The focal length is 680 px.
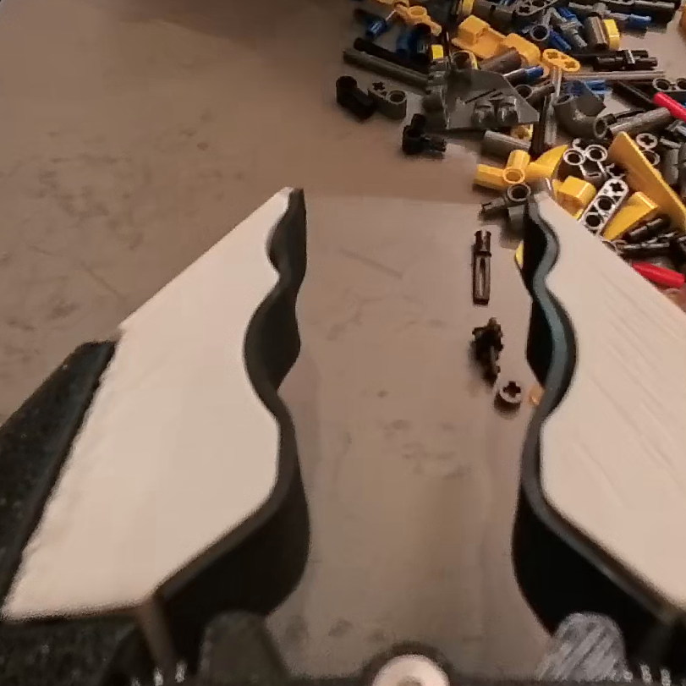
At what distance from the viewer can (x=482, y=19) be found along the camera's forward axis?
252 millimetres

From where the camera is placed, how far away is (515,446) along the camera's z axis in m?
0.180

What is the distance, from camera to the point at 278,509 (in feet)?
0.245

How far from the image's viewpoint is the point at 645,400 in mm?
81

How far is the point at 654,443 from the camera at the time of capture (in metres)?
0.076

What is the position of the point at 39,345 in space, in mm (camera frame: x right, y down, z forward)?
(-81, -1, 202)

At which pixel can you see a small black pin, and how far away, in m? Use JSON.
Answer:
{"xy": [482, 265], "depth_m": 0.201}

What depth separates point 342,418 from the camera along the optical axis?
0.611ft

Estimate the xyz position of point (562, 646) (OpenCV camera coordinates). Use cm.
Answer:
(2.0, 2.6, 6.2)

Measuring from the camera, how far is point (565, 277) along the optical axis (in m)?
0.103

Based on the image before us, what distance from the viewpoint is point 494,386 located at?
0.187 m
